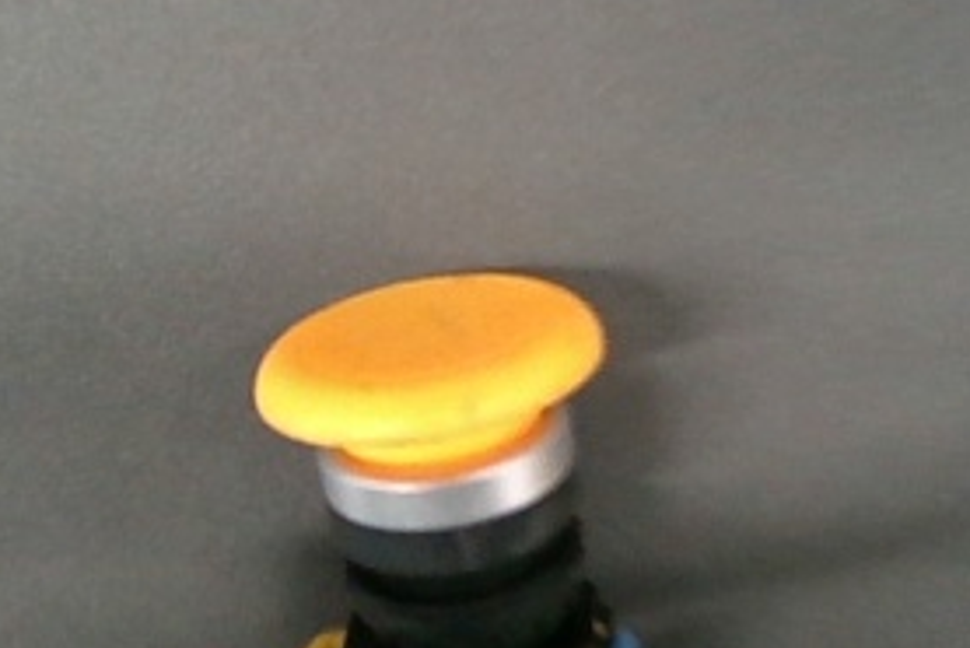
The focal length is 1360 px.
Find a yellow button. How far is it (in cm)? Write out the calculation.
Position in the image: (421, 380)
Endpoints: (278, 427), (597, 321)
Span in pixels = √((597 - 278)² + (427 - 321)²) = 336 px
Real span ≈ 3.8 cm
Distance from the camera = focal length · real span / span in pixels = 1360 · 3.8 / 336 = 15.4 cm
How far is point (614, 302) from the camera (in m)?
0.172
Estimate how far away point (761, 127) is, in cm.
16.4
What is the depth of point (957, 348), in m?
0.170
